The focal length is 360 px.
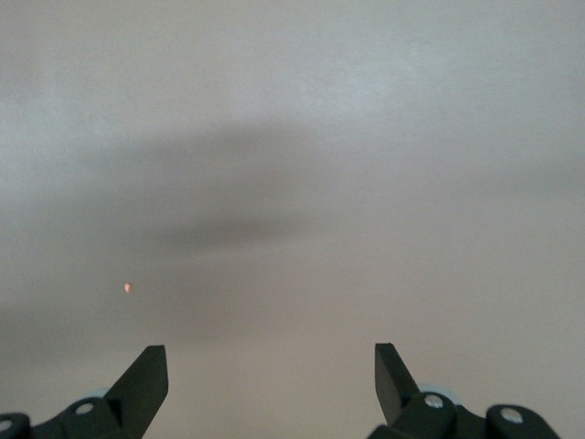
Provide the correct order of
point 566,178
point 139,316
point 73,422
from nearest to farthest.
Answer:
point 73,422 < point 566,178 < point 139,316

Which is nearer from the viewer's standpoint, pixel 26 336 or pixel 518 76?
pixel 518 76

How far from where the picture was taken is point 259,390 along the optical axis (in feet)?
1.78

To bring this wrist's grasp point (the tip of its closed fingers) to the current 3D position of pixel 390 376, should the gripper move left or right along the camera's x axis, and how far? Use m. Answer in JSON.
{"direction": "right", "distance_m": 0.044}

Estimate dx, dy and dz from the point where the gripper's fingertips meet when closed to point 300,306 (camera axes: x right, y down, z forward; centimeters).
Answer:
(1.8, 6.1, 33.4)

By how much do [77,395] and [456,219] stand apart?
62.5 centimetres

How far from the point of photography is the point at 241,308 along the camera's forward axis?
501 mm

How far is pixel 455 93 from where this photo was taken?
16.13 inches

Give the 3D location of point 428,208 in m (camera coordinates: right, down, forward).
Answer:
(0.171, -0.015, 0.452)

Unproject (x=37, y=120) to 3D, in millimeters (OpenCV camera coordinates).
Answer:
(-316, -124, 431)

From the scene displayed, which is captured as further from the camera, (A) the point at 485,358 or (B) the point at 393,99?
(A) the point at 485,358

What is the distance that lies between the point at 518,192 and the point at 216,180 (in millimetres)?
382

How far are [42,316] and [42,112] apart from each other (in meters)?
0.29

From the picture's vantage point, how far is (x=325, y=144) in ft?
1.42

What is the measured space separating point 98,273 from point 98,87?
0.813 ft

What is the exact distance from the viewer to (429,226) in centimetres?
45.9

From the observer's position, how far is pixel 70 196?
45.9 centimetres

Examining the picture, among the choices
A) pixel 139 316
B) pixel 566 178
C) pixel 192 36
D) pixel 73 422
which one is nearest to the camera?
pixel 73 422

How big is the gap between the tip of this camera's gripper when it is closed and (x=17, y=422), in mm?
94

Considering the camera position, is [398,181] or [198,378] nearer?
[398,181]

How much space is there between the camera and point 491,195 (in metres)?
0.44

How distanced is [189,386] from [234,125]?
398mm

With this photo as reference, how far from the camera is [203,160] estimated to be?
17.36 inches

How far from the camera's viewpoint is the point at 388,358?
133mm

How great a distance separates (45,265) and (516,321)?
2.190 ft

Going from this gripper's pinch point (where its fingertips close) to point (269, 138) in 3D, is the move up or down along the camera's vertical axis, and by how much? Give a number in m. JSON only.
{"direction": "up", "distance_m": 0.160}

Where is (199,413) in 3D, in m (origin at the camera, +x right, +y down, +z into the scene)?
(-0.151, 0.307, 0.558)
